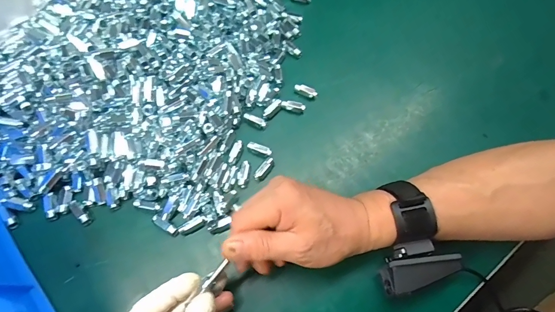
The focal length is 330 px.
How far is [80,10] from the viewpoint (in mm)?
394

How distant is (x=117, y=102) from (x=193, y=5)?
0.15 meters

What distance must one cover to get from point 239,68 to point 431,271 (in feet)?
0.97

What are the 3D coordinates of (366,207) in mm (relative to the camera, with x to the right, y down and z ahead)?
(79, 46, 293)

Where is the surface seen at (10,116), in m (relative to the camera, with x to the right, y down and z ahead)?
(-0.300, -0.044, 0.371)

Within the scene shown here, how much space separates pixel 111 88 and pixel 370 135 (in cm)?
29.0

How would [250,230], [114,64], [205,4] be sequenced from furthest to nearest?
1. [205,4]
2. [114,64]
3. [250,230]

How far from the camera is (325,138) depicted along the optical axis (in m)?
0.38

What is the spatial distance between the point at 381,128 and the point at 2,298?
1.298ft

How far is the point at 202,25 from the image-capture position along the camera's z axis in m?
0.39

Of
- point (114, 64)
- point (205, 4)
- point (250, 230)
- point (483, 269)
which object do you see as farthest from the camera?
point (205, 4)

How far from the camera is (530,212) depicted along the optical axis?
0.28 metres

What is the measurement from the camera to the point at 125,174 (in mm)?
342

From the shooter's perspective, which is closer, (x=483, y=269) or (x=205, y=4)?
(x=483, y=269)

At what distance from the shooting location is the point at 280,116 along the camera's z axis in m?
0.38

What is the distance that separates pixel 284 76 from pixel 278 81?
0.01 m

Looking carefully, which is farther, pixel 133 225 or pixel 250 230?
pixel 133 225

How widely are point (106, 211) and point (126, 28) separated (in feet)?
0.67

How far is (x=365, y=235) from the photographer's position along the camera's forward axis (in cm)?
27.7

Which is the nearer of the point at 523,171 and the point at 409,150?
the point at 523,171

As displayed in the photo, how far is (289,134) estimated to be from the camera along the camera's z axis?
378 millimetres

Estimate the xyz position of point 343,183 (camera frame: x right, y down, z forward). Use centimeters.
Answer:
(7.2, 2.9, 35.6)

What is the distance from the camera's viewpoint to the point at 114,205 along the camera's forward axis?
1.118 feet
